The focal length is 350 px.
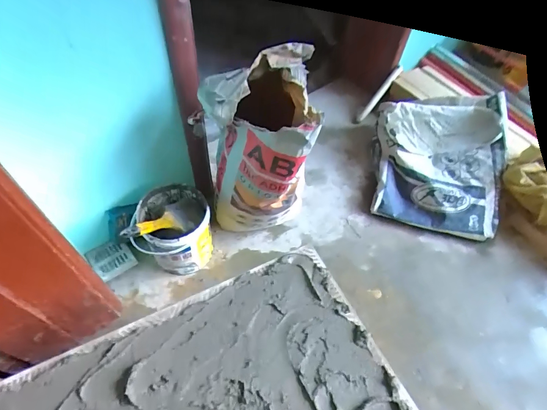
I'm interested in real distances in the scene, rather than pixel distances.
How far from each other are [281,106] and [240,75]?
10.1 cm

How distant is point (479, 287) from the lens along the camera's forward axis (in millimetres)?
985

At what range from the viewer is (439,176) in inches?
42.58

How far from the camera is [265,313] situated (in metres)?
0.62

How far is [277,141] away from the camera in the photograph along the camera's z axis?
64.5 centimetres

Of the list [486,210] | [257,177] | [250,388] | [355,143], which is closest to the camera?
[250,388]

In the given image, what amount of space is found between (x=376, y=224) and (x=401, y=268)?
0.494ft

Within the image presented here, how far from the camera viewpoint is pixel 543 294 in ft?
3.17

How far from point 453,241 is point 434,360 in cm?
36.0

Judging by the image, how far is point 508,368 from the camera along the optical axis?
2.831 feet

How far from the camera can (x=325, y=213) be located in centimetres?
111.1

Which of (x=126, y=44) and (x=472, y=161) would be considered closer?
(x=126, y=44)

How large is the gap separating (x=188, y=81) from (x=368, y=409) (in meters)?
0.82

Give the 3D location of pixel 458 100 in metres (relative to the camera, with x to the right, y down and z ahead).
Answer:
(0.591, -0.334, 1.130)

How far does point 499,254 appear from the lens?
1031mm

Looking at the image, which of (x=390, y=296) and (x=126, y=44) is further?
(x=390, y=296)

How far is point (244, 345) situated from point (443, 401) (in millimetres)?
555

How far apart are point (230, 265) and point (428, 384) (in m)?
0.59

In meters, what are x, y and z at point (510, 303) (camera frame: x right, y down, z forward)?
(0.640, 0.266, 0.957)

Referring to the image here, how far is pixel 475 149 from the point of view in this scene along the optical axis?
1080 millimetres

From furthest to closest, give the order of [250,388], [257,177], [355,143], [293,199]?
1. [355,143]
2. [293,199]
3. [257,177]
4. [250,388]

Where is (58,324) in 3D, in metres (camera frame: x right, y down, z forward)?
(-0.470, 0.260, 0.773)

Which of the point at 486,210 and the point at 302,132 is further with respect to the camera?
the point at 486,210
